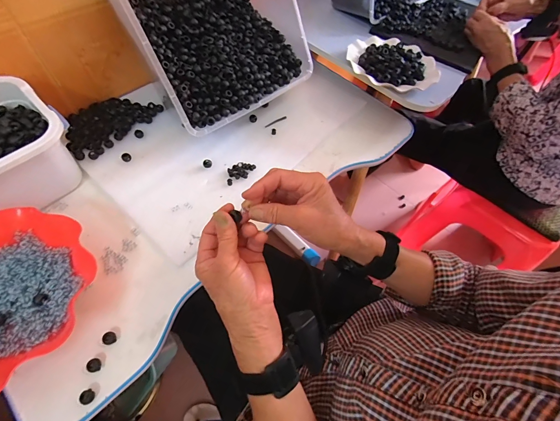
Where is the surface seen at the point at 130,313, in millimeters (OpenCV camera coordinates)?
(-207, 142, 413)

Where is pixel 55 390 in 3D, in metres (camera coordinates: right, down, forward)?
(-0.267, 0.214, 0.358)

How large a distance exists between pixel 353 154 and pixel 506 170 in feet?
1.228

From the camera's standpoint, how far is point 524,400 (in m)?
0.179

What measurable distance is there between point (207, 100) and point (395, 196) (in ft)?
3.454

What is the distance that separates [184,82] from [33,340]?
0.428 meters

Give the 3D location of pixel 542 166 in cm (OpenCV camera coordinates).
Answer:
(54.6, -9.2, 61.3)

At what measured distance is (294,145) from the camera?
588 mm

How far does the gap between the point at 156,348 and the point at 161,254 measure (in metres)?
0.132

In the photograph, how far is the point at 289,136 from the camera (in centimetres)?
59.5

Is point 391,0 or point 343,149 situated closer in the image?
point 343,149

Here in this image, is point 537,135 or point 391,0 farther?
point 391,0

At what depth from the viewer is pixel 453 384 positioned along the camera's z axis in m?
0.233

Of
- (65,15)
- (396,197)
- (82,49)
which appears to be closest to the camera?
(65,15)

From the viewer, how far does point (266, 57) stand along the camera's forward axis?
1.896 ft

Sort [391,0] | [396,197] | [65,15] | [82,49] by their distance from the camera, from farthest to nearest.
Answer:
[396,197]
[391,0]
[82,49]
[65,15]

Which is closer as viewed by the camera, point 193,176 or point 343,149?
point 193,176

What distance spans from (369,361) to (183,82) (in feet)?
1.646

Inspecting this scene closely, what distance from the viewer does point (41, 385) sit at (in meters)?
0.359

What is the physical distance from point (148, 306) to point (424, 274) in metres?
0.370

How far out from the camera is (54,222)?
41.6 centimetres

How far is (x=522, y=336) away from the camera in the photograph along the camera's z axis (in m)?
0.223

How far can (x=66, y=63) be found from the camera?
53.2cm
